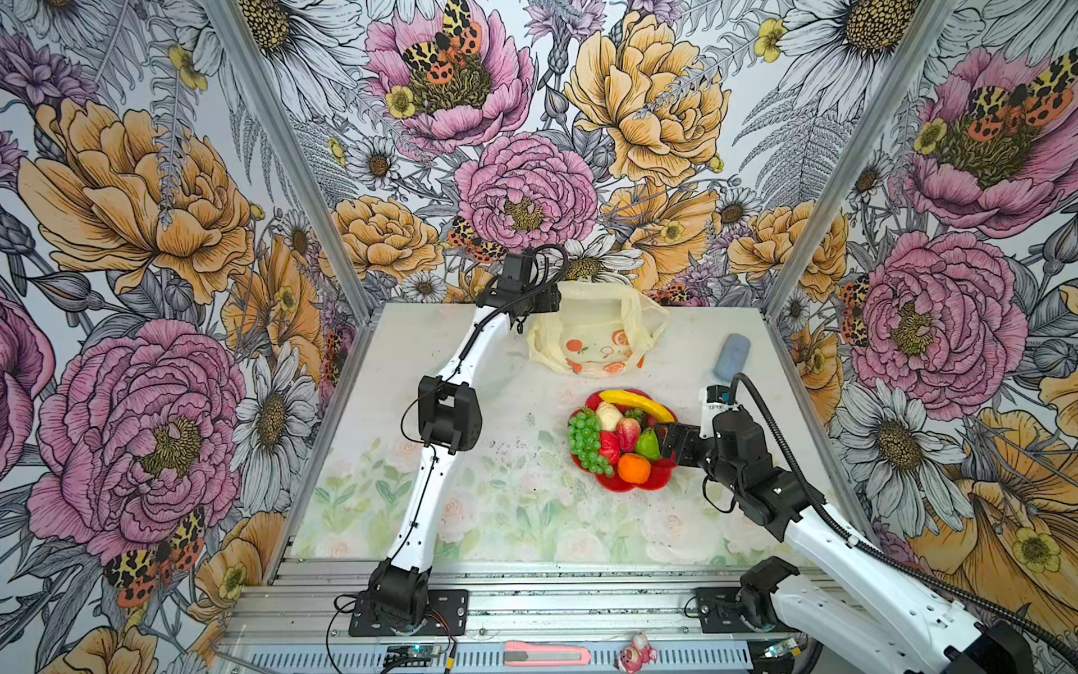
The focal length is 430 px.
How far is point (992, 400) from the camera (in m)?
0.655
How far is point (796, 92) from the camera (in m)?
0.845
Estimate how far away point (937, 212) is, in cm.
74.3
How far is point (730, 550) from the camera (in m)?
0.825
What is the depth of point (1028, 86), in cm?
60.3
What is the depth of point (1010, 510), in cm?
63.2
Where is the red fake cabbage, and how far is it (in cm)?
(610, 447), 89.4 cm
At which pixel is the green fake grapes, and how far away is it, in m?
(584, 428), 0.890 m
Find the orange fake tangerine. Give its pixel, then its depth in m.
(633, 467), 0.876 m
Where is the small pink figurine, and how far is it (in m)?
(639, 653), 0.693 m
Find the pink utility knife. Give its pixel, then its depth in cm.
(517, 653), 70.8 cm
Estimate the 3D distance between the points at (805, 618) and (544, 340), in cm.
72.9
